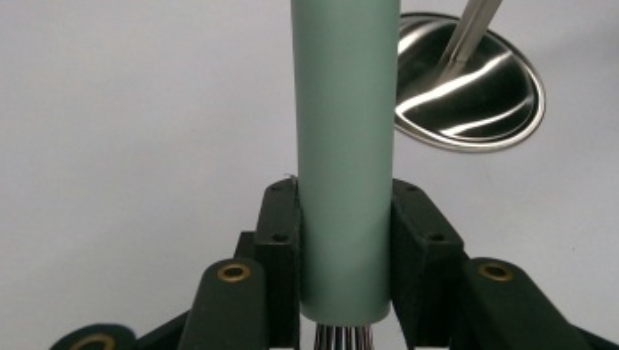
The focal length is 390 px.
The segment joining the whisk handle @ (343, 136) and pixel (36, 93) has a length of 26 centimeters.
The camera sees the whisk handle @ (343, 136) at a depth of 8 centimeters.
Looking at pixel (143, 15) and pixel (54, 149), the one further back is pixel (143, 15).
